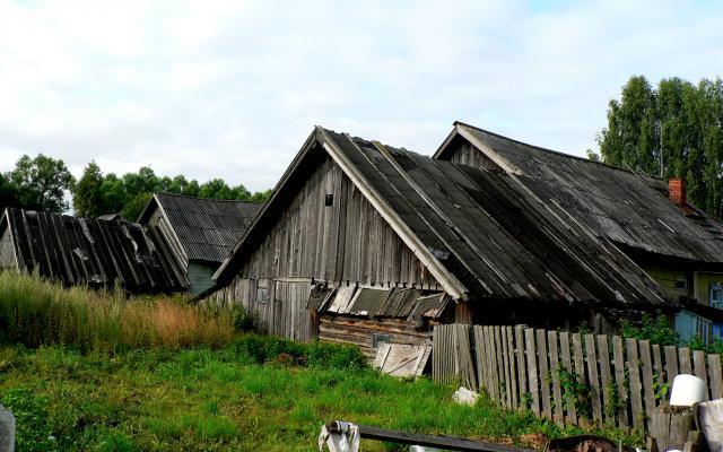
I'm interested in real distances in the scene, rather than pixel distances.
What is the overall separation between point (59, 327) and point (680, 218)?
68.6ft

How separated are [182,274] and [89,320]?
18535mm

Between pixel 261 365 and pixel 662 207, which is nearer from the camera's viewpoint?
pixel 261 365

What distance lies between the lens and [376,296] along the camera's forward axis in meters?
14.5

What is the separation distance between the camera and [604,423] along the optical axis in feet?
27.4

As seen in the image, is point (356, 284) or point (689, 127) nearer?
point (356, 284)

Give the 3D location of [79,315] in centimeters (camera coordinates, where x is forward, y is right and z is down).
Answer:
(1350, -559, 178)

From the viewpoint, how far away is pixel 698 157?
43.8 m

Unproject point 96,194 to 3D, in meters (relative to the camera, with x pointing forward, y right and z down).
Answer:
(66.56, -25.92, -3.04)

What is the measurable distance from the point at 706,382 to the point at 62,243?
2652 centimetres

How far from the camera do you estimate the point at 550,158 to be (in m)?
24.9

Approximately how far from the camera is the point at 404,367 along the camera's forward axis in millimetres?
12641

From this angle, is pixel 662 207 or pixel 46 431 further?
pixel 662 207

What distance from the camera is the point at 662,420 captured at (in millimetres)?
5684

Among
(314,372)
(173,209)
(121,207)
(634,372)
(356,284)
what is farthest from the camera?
(121,207)

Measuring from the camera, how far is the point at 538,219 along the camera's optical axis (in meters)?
17.4

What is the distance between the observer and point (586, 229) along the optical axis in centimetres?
1812

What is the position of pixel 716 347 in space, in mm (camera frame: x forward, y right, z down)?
(9609, 5019, 1716)

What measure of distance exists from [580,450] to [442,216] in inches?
336

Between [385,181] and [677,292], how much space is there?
39.5ft

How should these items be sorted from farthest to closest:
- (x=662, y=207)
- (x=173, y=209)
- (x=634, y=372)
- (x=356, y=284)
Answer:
(x=173, y=209) → (x=662, y=207) → (x=356, y=284) → (x=634, y=372)

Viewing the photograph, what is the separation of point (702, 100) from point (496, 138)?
26074mm

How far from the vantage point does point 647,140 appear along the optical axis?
44.5 metres
